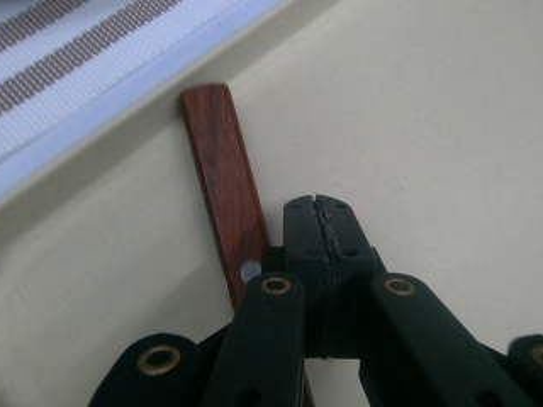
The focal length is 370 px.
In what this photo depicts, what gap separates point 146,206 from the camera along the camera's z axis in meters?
0.114

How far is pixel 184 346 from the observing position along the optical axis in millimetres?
57

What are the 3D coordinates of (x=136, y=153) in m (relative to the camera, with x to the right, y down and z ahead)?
(-0.043, -0.016, 0.119)

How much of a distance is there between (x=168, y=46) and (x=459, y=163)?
0.114 metres

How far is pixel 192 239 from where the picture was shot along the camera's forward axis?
0.112 meters

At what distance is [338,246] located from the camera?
0.253ft

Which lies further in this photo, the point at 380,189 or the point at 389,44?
the point at 389,44

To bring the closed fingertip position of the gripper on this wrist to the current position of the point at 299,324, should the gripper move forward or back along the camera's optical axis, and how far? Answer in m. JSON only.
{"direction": "back", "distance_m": 0.054}

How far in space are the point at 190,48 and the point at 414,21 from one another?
0.091 m

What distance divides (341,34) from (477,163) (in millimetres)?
71

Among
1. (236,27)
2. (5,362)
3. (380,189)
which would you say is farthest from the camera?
(236,27)

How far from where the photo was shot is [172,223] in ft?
0.371

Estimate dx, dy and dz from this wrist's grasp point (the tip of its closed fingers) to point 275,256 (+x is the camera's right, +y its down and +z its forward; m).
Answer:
(-0.012, 0.005, -0.029)

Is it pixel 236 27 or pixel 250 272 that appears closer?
pixel 250 272

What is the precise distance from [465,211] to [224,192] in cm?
8.0

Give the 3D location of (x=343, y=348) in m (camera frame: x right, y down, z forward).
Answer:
(0.015, 0.031, 0.078)

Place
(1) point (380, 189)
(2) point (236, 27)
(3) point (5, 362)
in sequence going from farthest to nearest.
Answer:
(2) point (236, 27)
(1) point (380, 189)
(3) point (5, 362)

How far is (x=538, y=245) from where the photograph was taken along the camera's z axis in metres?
0.119

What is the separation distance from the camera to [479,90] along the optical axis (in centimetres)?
13.9

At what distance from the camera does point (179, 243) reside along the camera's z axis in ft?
0.365

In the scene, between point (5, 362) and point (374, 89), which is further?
point (374, 89)

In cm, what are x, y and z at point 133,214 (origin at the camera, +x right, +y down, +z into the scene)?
(-4.2, 0.3, 11.3)

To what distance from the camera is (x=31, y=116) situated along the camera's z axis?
0.124m

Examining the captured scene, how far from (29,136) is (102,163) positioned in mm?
30

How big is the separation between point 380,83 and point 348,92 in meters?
0.014

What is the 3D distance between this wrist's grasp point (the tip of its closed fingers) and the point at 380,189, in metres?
0.028

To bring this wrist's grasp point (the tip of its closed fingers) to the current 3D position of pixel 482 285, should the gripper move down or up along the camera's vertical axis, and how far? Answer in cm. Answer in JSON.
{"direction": "down", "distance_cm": 1.8}
